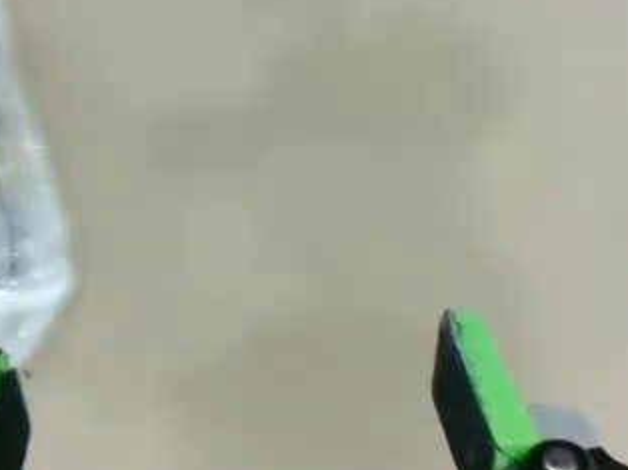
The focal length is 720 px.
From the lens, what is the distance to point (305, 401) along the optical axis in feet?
1.480

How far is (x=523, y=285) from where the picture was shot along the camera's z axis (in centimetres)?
40.0

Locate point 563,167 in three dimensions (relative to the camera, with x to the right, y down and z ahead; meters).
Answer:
(0.136, -0.036, 0.378)

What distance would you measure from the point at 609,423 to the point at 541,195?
5.90 inches

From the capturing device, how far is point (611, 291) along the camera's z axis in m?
0.390

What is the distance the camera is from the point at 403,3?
1.232 ft

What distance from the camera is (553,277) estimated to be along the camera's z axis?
0.396m

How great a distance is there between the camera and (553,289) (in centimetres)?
39.7

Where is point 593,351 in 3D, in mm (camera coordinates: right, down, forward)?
(164, 69, 401)

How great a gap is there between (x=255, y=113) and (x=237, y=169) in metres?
0.035

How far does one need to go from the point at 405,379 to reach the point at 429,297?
0.055 meters

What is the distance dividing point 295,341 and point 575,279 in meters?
0.171

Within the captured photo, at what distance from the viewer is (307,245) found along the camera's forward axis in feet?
1.389

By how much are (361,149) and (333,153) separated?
0.053ft

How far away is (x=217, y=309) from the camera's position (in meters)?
0.448

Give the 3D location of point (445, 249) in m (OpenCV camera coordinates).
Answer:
(0.074, 0.008, 0.405)

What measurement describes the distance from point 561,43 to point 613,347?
17.6cm

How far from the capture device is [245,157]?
1.373ft
